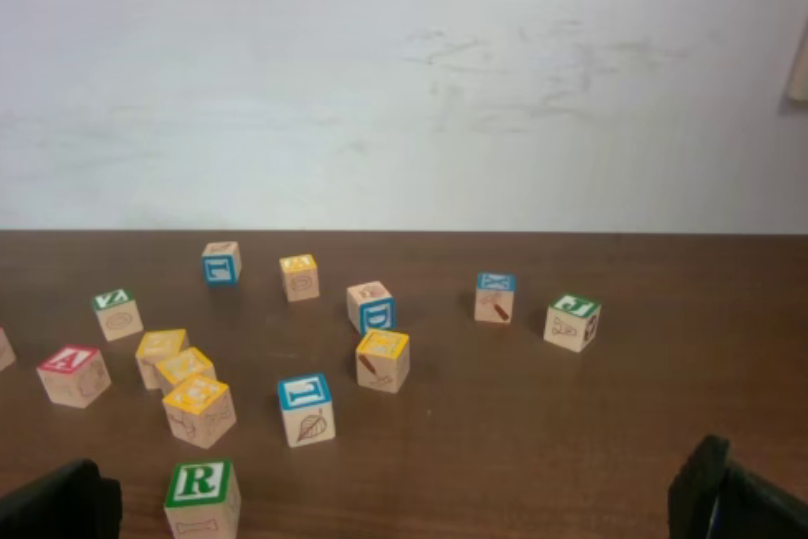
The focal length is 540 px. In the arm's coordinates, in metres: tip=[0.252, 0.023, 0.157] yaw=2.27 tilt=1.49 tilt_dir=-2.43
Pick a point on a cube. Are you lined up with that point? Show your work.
Cube: pixel (303, 391)
Where the gripper would land if lowered vertically: below the image
Error right in the image ≈ -0.050 m
Error up in the image ≈ 0.199 m
Image right, in the arm's axes = (cos(yaw), sin(yaw)) = (cos(2.27), sin(2.27)) = (-0.644, 0.765)
Image up, in the arm's axes = (-sin(yaw), cos(yaw)) = (-0.765, -0.644)
Move = error right · image right + error up · image up = -0.050 · (-0.644, 0.765) + 0.199 · (-0.765, -0.644) = (-0.120, -0.166) m
Goal = tip + move = (0.252, 0.023) + (-0.120, -0.166) = (0.132, -0.143) m
Distance to move = √((-0.120)² + (-0.166)²) = 0.205 m
Lined up (within 0.02 m)? 0.205 ≥ 0.02, so no
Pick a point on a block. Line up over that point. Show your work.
Block: pixel (200, 506)
Where the gripper would land if lowered vertically: below the image
Error right in the image ≈ -0.092 m
Error up in the image ≈ 0.115 m
Image right, in the arm's axes = (cos(yaw), sin(yaw)) = (cos(2.27), sin(2.27)) = (-0.644, 0.765)
Image up, in the arm's axes = (-sin(yaw), cos(yaw)) = (-0.765, -0.644)
Move = error right · image right + error up · image up = -0.092 · (-0.644, 0.765) + 0.115 · (-0.765, -0.644) = (-0.029, -0.144) m
Goal = tip + move = (0.252, 0.023) + (-0.029, -0.144) = (0.223, -0.121) m
Distance to move = √((-0.029)² + (-0.144)²) = 0.147 m
Already lined up (within 0.02 m)? 0.147 ≥ 0.02, so no
